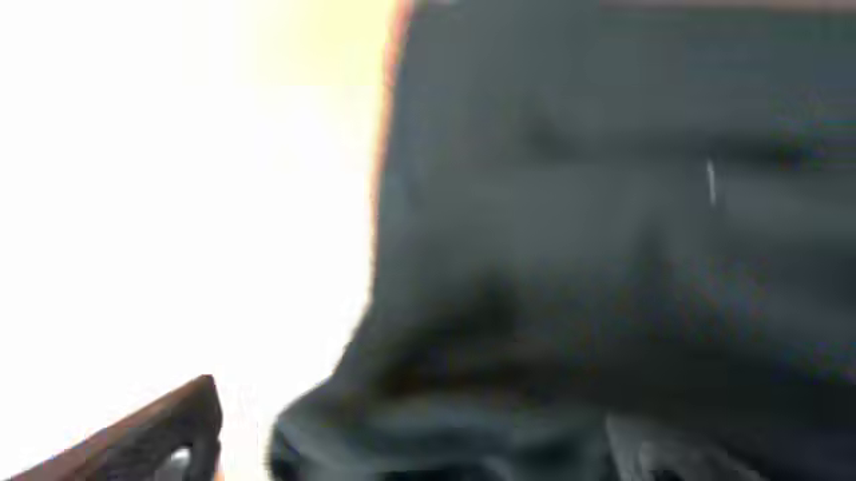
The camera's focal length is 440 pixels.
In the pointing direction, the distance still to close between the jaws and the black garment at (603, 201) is 62mm.
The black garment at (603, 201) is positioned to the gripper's right.
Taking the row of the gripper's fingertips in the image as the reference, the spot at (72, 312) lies above it.
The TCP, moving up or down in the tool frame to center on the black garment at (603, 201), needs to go 24mm up.
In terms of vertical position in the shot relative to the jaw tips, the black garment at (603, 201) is further up.
